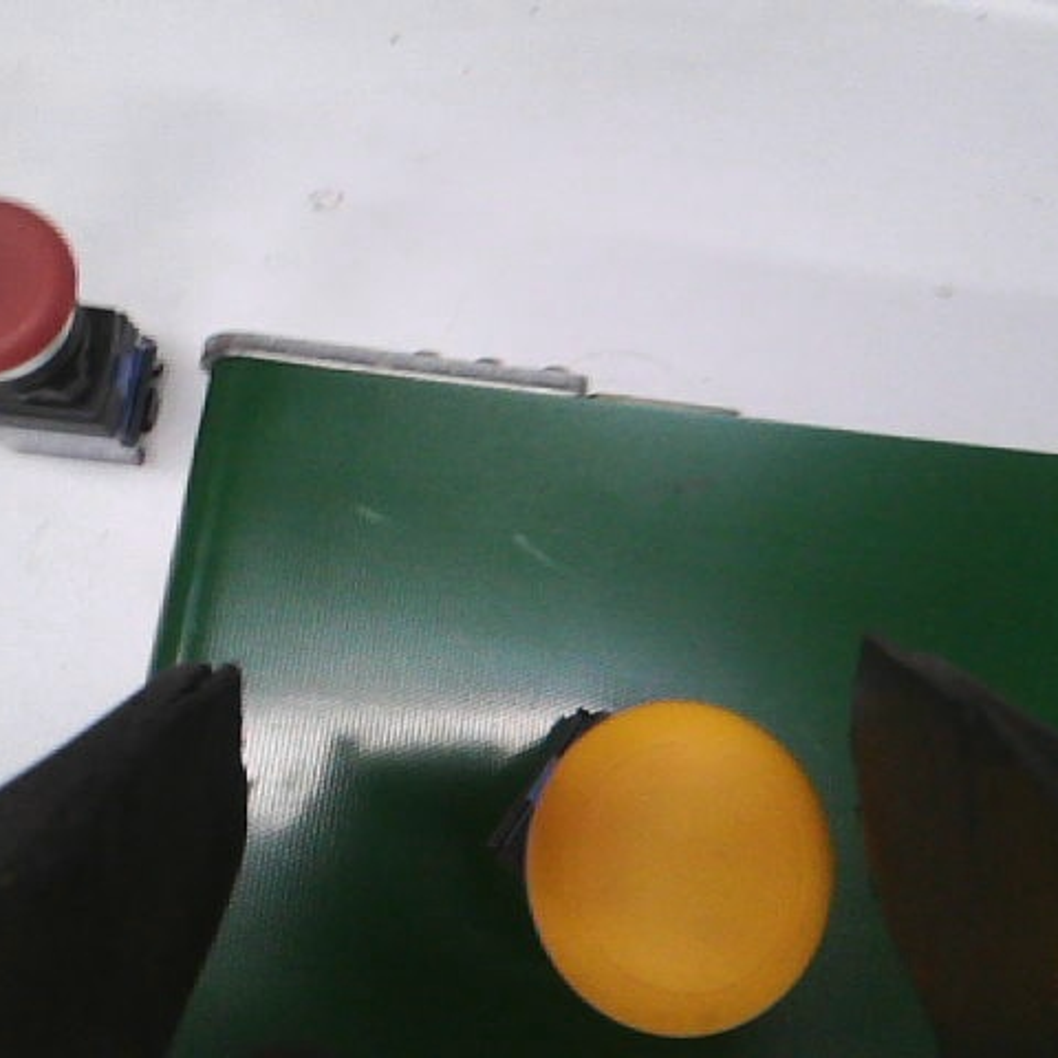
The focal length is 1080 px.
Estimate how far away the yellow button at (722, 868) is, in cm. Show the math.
Physical size ≈ 4.1 cm
Endpoints: (527, 868), (832, 868)
Size in the image = 832 − 527 = 305 px
Depth = focal length × physical size ÷ size in the image = 1080 × 4.1 ÷ 305 = 14.5 cm
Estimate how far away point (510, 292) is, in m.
0.304
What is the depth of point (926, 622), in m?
0.219
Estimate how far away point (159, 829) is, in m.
0.094
